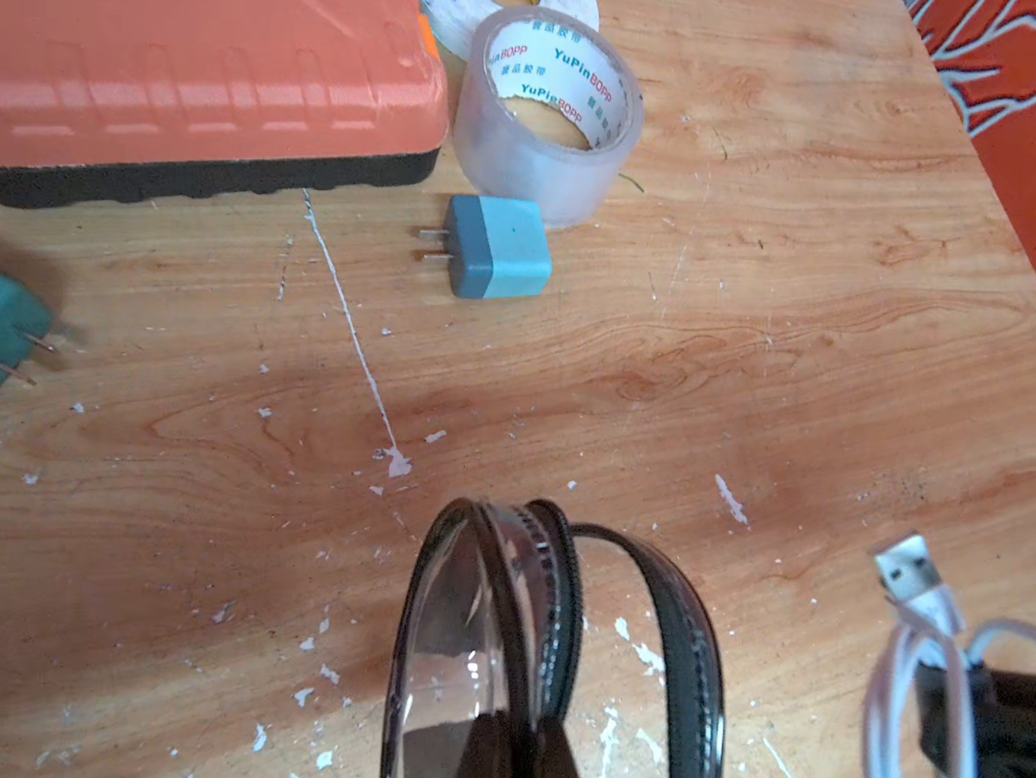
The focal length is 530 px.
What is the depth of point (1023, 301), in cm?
42.2
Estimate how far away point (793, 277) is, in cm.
34.5
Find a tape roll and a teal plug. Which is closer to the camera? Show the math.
Tape roll: pixel (539, 56), depth ~ 29.2 cm
Teal plug: pixel (498, 255), depth ~ 24.7 cm
Compare the depths: 24.7 < 29.2
Answer: teal plug
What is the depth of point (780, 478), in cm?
29.6
